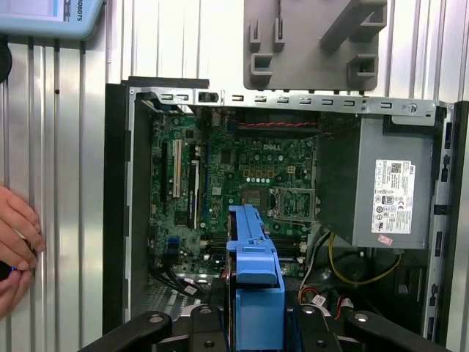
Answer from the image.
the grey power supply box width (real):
0.152 m
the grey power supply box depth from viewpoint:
0.305 m
